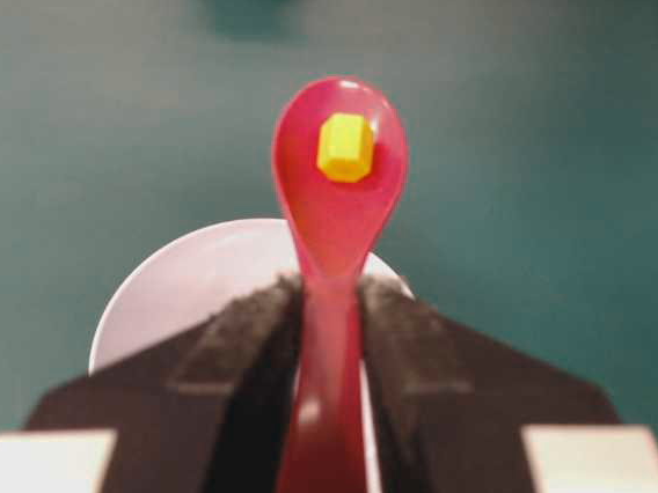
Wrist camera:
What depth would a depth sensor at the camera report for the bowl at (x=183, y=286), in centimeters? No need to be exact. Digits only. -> 37
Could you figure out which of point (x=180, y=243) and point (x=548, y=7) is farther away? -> point (x=548, y=7)
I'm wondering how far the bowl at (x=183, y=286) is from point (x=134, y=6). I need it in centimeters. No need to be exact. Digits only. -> 27
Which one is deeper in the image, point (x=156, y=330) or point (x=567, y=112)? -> point (x=567, y=112)
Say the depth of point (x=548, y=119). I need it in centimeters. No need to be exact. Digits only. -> 53
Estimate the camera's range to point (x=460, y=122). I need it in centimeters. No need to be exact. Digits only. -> 52
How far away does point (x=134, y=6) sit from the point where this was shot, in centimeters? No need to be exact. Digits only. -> 55
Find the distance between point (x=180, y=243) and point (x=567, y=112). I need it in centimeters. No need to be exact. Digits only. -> 32
